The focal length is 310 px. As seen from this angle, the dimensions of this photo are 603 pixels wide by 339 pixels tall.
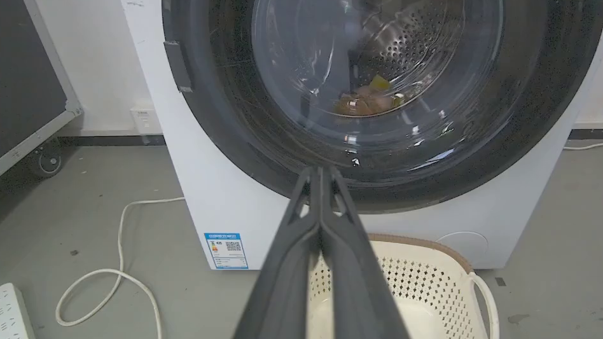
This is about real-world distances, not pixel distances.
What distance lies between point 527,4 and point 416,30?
5.00 inches

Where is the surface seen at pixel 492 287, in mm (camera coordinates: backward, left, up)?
(-618, -394, -246)

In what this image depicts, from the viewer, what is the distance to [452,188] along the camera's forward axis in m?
0.446

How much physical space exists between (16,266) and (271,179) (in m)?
0.742

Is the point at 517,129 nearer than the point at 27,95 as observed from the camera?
Yes

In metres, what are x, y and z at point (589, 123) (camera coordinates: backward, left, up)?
(-0.966, -0.994, 0.159)

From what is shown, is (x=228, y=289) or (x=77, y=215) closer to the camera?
(x=228, y=289)

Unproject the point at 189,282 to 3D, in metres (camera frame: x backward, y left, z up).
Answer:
(-0.693, 0.241, -0.244)

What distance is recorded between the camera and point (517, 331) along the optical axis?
54.4 centimetres

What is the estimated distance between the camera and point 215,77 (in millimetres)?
395

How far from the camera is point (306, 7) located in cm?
39.1

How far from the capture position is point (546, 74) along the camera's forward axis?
13.43 inches

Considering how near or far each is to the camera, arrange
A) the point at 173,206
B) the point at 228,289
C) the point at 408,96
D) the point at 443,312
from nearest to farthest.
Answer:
the point at 408,96, the point at 443,312, the point at 228,289, the point at 173,206

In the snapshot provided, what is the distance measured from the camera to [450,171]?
1.425 ft

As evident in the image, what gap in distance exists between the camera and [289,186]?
1.539ft

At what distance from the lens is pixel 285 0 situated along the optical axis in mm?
382

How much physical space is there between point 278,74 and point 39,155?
99.6 cm

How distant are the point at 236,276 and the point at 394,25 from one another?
0.580 metres

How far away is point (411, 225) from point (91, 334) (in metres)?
0.643

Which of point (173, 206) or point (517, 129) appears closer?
point (517, 129)

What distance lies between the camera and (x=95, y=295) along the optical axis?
692 mm

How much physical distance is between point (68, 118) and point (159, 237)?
1.956 feet

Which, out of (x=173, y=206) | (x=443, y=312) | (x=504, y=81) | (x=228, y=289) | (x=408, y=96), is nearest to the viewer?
(x=504, y=81)
